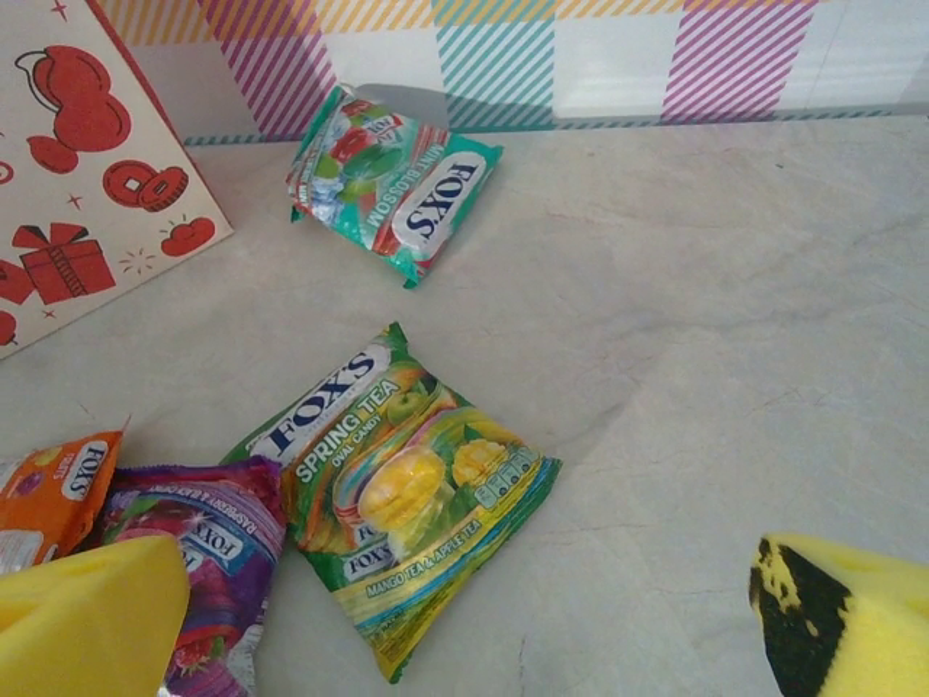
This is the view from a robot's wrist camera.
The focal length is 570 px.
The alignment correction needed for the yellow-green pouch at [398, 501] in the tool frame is 3.3 cm to the left and 12.6 cm down.
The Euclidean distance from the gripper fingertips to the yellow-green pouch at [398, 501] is 20.7 cm.
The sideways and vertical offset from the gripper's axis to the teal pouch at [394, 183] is 4.8 cm to the left and 0.0 cm up.
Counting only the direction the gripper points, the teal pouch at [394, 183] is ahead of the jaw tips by 34.6 cm.
